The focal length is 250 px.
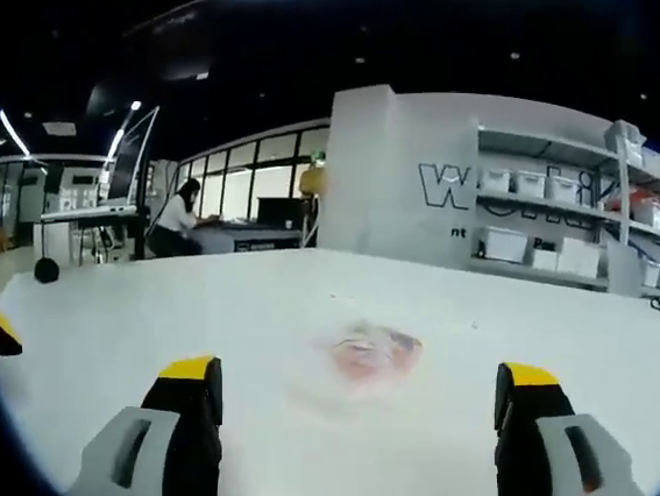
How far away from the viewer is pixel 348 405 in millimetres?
148

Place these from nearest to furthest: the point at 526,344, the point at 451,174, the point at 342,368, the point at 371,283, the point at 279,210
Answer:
the point at 342,368
the point at 526,344
the point at 371,283
the point at 451,174
the point at 279,210

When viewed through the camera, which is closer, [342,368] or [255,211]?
[342,368]

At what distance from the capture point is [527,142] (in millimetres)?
1512

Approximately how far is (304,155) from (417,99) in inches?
80.38

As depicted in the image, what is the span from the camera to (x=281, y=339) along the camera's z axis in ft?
0.802

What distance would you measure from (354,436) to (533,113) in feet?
10.492

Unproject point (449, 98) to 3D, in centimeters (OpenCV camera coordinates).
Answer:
(133.3, -174.8, 221.3)

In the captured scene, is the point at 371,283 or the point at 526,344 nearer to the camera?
the point at 526,344

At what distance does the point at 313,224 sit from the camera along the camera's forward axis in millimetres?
2755

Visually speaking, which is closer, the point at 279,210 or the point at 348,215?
the point at 348,215

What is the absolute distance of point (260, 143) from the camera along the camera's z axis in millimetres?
4338

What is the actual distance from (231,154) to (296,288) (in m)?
5.236

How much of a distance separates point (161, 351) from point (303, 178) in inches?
102.49

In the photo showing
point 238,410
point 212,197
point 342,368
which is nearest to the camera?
point 238,410

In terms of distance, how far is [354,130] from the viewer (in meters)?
2.611

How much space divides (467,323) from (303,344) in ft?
0.788

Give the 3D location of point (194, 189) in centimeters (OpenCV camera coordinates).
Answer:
(-143.2, -61.5, 226.8)

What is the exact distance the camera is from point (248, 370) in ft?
0.587

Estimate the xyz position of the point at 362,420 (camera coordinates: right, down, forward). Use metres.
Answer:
(0.019, 0.113, 0.132)

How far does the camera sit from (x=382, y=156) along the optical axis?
2463 millimetres

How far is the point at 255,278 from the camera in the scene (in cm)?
48.8

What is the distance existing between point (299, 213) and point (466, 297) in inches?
94.66
